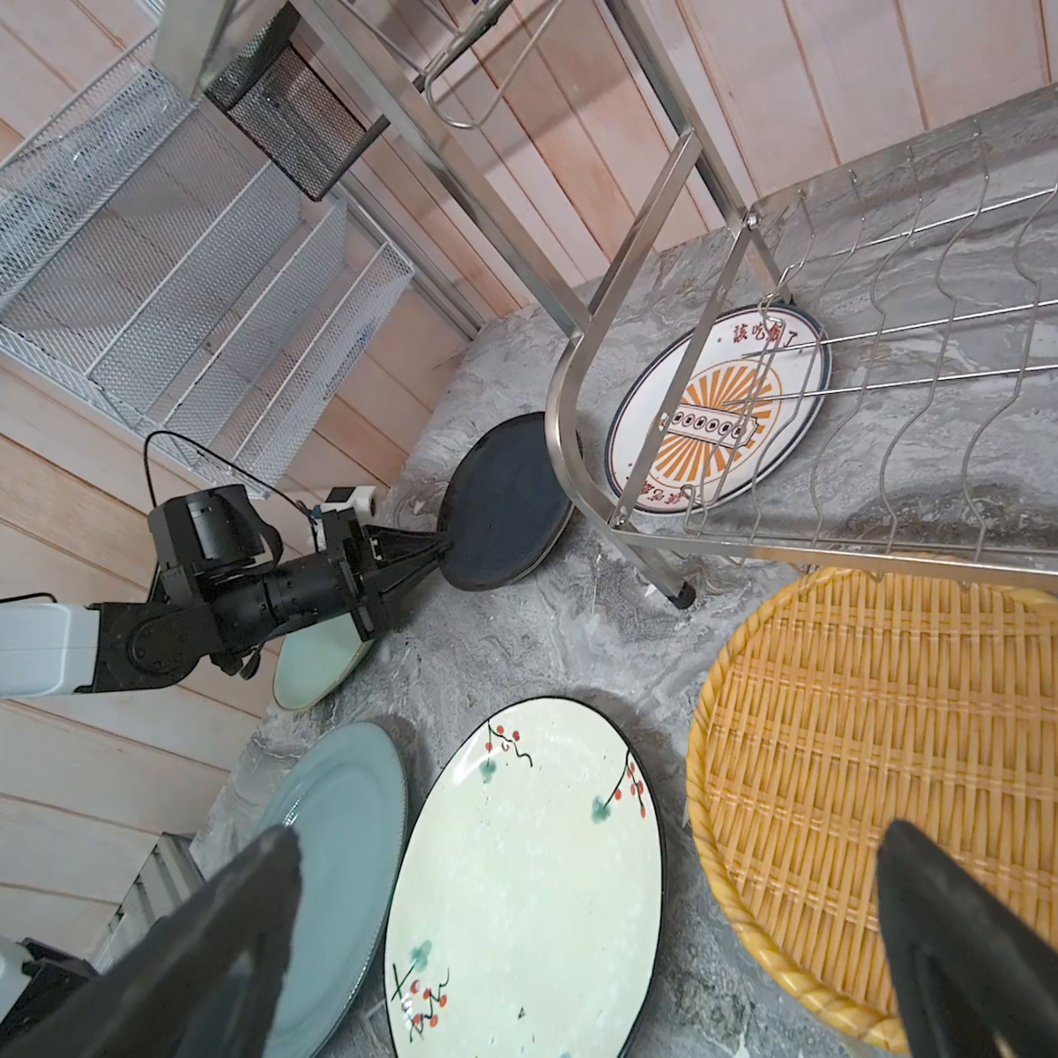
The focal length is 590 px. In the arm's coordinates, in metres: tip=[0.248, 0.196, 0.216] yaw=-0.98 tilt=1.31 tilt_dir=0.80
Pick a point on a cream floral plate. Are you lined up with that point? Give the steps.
Cream floral plate: at (524, 927)
Spot straight below the gripper: (928, 1002)
Offset right in the picture ≈ -0.188 m
Offset up in the picture ≈ 0.044 m
Picture right, in the arm's axes = (cos(yaw), sin(yaw)) = (cos(-0.98), sin(-0.98)) = (0.557, -0.830)
Picture up, in the arm's axes = (-sin(yaw), cos(yaw)) = (0.830, 0.557)
Move = offset right × picture right + offset up × picture up = -0.188 × (0.557, -0.830) + 0.044 × (0.830, 0.557) = (-0.068, 0.181) m
Goal = tip + move = (0.248, 0.196) + (-0.068, 0.181) = (0.180, 0.377) m
Length of the move = √((-0.068)² + 0.181²) = 0.193 m
Lined up (within 0.02 m)? 0.193 ≥ 0.02, so no
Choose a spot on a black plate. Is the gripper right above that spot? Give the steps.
Black plate: at (506, 509)
Spot straight below the gripper: (928, 1002)
Offset right in the picture ≈ -0.220 m
Offset up in the picture ≈ 0.347 m
Picture right, in the arm's axes = (cos(yaw), sin(yaw)) = (cos(-0.98), sin(-0.98)) = (0.557, -0.830)
Picture up, in the arm's axes = (-sin(yaw), cos(yaw)) = (0.830, 0.557)
Move = offset right × picture right + offset up × picture up = -0.220 × (0.557, -0.830) + 0.347 × (0.830, 0.557) = (0.165, 0.376) m
Goal = tip + move = (0.248, 0.196) + (0.165, 0.376) = (0.413, 0.572) m
Length of the move = √(0.165² + 0.376²) = 0.411 m
Lined up (within 0.02 m)? 0.411 ≥ 0.02, so no
